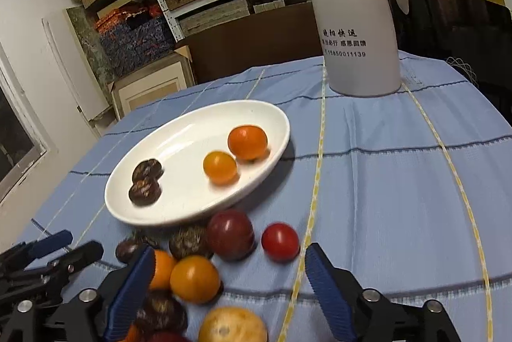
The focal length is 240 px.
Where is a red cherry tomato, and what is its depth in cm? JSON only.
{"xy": [280, 242], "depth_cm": 17.1}
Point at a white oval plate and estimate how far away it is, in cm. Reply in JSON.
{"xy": [268, 121], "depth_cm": 31.6}
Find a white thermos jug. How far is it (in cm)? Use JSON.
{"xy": [358, 22], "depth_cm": 25.5}
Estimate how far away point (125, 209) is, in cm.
27.6
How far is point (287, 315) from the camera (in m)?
0.15
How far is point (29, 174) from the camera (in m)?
1.01
